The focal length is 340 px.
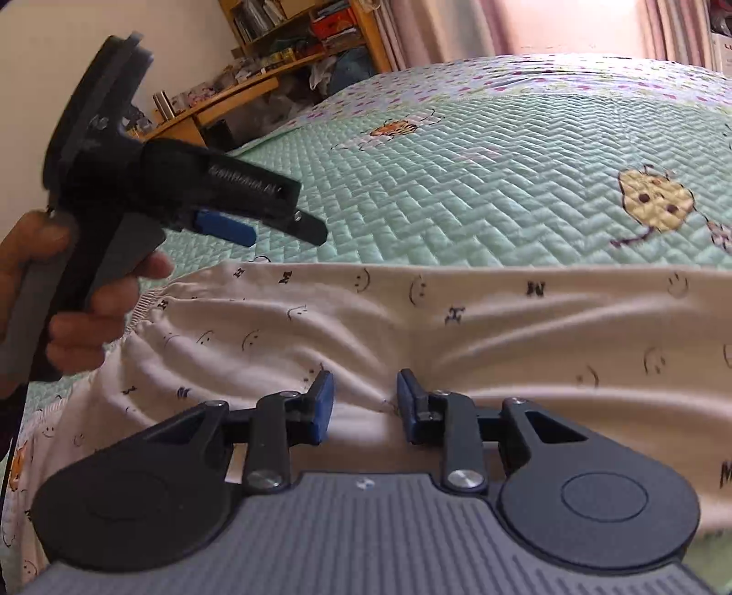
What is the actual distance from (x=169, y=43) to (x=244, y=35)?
592mm

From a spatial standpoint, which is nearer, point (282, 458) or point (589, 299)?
point (282, 458)

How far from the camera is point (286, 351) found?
0.527ft

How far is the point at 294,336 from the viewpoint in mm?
167

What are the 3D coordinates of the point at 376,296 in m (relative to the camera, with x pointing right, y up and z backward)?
(0.005, 0.001, -0.174)

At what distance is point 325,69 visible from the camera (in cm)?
180.5

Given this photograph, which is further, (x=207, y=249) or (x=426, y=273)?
(x=207, y=249)

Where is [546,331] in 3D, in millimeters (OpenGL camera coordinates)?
(81, -15, -139)

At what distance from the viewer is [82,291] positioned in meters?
0.11

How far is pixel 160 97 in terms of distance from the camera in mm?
1285

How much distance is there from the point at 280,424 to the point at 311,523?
3.3cm

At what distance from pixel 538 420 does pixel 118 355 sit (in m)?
0.29

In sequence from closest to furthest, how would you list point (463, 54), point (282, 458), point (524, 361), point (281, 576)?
1. point (281, 576)
2. point (282, 458)
3. point (524, 361)
4. point (463, 54)

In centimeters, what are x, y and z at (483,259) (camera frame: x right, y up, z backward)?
(7.0, 2.3, -19.6)

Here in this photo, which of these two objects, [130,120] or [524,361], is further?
[130,120]

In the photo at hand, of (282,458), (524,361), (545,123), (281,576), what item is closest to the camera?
(281,576)

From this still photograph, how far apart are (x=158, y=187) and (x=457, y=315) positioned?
0.500 ft

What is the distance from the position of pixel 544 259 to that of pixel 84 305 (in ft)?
0.79

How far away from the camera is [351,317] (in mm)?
166

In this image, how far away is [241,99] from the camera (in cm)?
143.0

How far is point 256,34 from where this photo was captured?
1.76 metres

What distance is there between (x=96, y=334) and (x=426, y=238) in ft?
0.69

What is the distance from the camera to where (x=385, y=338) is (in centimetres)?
15.6
